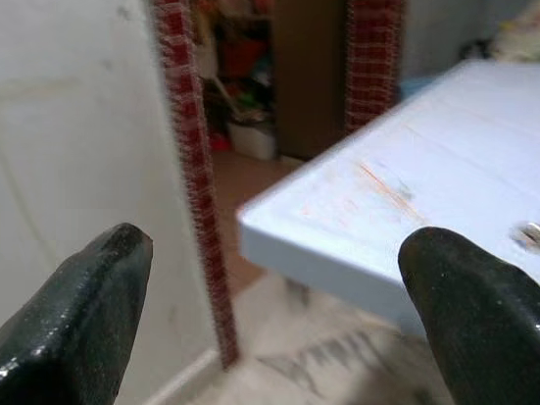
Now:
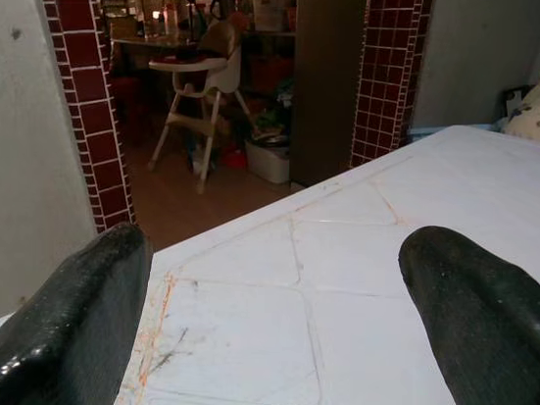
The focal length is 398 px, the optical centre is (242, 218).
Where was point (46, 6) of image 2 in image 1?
out of view
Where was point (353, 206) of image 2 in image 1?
[452, 111]
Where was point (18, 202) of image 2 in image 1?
[125, 168]
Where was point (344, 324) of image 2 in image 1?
[518, 161]
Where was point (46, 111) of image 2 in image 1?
[145, 80]
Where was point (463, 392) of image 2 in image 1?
on the gripper
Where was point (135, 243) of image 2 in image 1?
on the gripper
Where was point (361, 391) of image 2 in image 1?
out of view
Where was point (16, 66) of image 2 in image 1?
[122, 40]
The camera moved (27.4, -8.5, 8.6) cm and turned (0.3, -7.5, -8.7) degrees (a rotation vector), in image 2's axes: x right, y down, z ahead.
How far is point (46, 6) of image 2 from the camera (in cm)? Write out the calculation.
Same point in image 1: out of view, so can't triangulate
Depth by eye ≈ 56.8 cm
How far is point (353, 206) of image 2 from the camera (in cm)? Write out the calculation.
Same point in image 1: (452, 111)
Lens distortion: small
With the camera's turn undone = (452, 111) rotated by (-0.3, 7.5, 8.7) degrees = (539, 144)
Parallax in x = 539 - 353 = 186 px
Pixels from centre = 539 - 242 = 297 px
Depth = (focal length · move right - pixels from centre · move ahead) / parallax = (398 · 27.4 - 297 · 8.6) / 186 = (10905.2 - 2554.2) / 186 = 8351 / 186 = 44.9 cm
